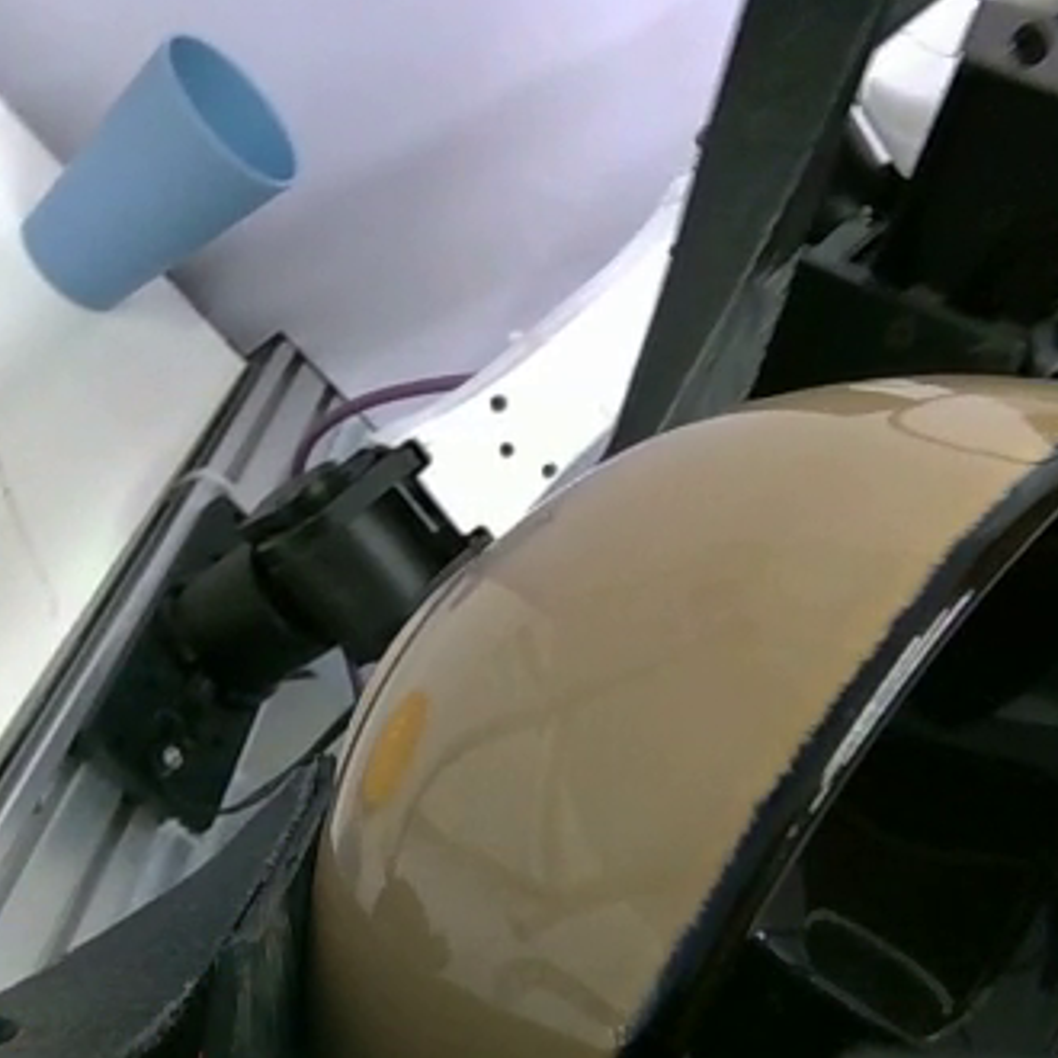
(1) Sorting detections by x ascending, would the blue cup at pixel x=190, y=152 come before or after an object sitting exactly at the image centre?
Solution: Before.
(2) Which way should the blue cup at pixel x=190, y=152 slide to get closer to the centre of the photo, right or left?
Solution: Right.
